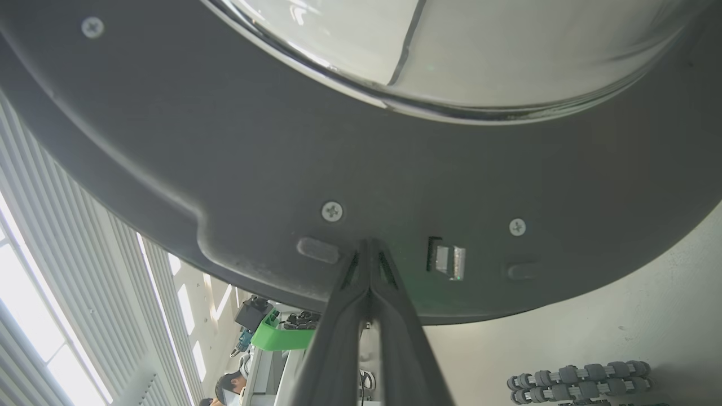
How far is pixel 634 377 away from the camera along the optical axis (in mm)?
320

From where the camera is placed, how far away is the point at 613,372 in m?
0.320

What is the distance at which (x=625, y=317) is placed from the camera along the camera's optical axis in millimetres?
388

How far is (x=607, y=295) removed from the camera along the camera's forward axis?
0.419 meters

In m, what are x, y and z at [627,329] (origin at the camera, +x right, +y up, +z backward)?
(0.391, -0.184, -0.381)

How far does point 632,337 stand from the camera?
0.373 m

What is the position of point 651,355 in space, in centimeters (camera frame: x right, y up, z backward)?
(39.3, -20.5, -34.5)

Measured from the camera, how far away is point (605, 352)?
39.9cm

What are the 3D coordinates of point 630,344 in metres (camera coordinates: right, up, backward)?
(0.388, -0.202, -0.372)

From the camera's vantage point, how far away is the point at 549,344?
0.484 metres

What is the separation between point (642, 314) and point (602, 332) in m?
0.065

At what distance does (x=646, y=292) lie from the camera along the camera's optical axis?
1.220 feet

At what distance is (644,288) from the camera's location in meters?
0.375
